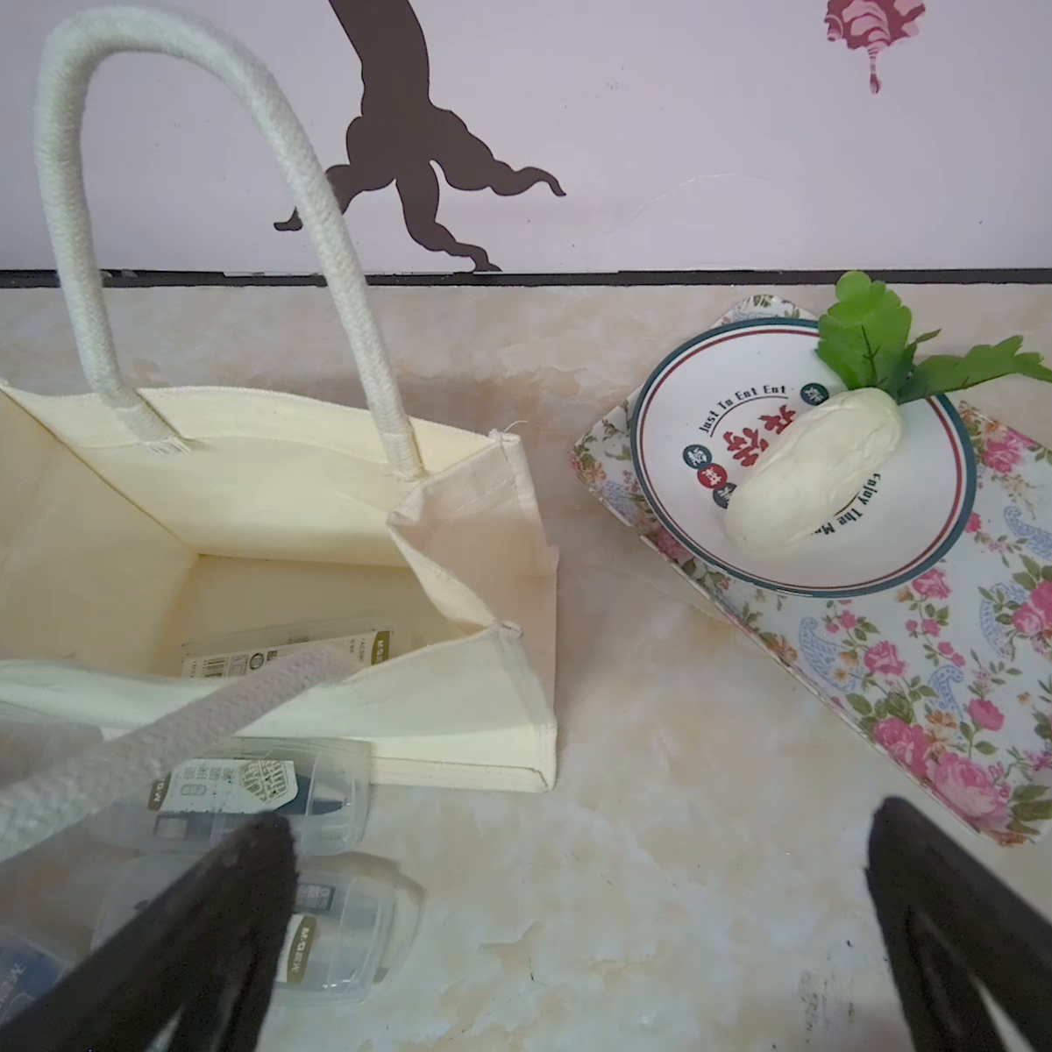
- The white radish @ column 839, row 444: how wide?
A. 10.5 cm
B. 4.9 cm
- B
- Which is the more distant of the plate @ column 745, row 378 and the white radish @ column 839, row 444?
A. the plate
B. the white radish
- A
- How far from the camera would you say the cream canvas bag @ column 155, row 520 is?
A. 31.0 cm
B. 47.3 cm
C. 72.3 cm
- A
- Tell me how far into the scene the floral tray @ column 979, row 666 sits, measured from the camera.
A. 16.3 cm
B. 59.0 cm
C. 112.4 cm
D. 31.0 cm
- D
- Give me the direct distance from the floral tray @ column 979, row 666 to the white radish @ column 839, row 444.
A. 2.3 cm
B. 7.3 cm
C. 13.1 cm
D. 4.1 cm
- C
